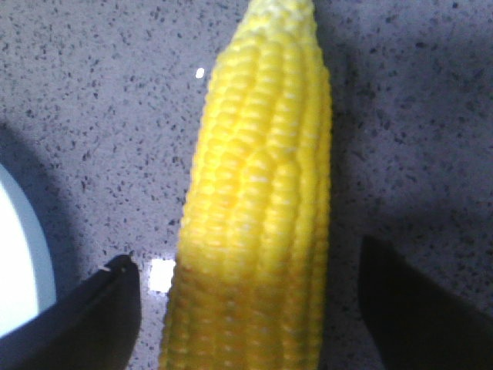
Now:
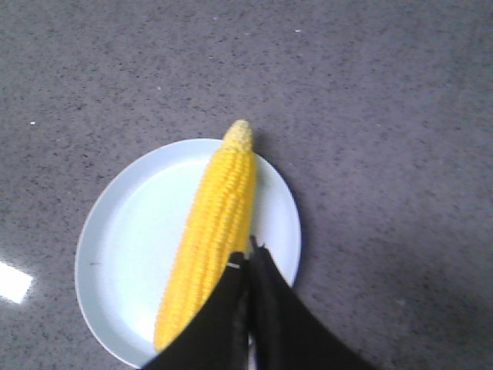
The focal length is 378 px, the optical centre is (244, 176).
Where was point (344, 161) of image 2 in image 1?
[104, 85]
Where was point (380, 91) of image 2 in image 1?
out of view
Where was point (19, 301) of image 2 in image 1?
out of view
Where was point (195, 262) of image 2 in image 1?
out of view
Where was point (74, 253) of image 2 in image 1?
out of view
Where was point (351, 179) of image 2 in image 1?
[121, 117]
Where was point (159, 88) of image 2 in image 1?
out of view
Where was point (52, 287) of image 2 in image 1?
out of view
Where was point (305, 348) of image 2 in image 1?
on the gripper
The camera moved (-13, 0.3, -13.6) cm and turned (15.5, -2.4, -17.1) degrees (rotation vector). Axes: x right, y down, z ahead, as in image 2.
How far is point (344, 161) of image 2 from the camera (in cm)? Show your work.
Match in image 1: (104, 85)
Lens distortion: small
Corrected for the turn = (104, 85) rotated by (-15.5, 2.4, 17.1) degrees = (143, 155)
Shift in x = 143 - 344 = -201 px
Pixels from centre = 143 - 244 = -101 px
Depth = (focal length · move right - pixels from centre · move ahead) / shift = (378 · (-13) - (-101) · (-13.6)) / (-201) = (-4914 - 1373.6) / (-201) = -6287.6 / (-201) = 31.3 cm
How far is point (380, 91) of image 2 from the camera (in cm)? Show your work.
Match in image 1: out of view, so can't triangulate
Estimated depth ≈ 33.1 cm
